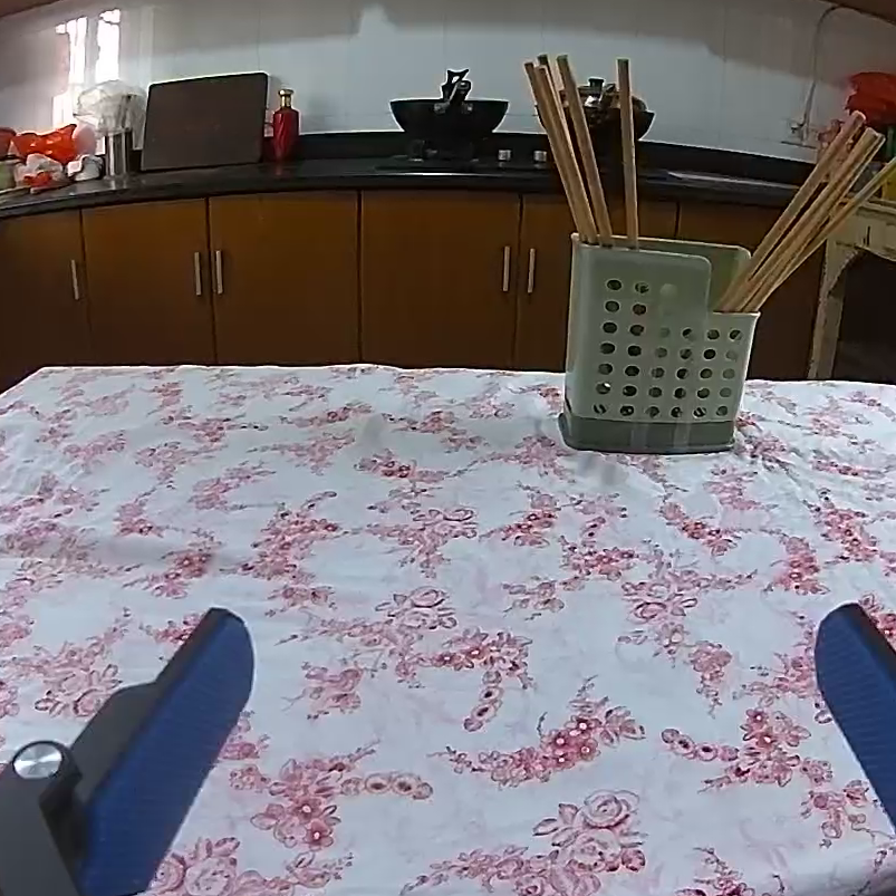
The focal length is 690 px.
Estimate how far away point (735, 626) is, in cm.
31.2
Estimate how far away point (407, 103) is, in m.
1.597
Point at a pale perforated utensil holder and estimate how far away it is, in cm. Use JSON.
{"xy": [653, 366], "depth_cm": 46.4}
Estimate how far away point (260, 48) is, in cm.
180.8
